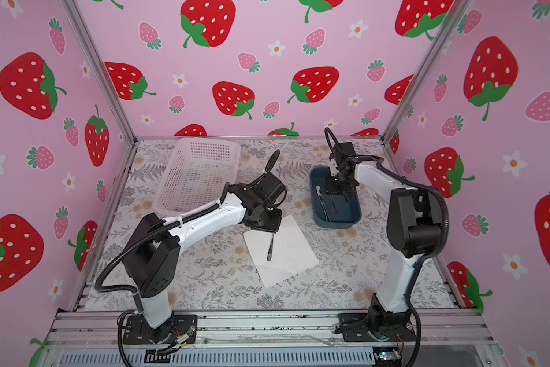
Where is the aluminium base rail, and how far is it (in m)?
(224, 338), 0.744 m
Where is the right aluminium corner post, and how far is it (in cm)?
(423, 86), 103.6 cm
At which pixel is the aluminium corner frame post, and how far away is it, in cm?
(129, 118), 119.4 cm
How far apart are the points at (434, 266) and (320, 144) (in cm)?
61.7
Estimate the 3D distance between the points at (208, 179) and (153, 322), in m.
0.564
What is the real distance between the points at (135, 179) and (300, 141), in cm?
74.0
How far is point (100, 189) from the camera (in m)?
1.020
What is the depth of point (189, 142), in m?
1.099
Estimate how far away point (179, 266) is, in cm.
87.2
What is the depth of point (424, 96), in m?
1.041
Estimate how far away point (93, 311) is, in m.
0.792
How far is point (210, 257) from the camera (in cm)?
89.2
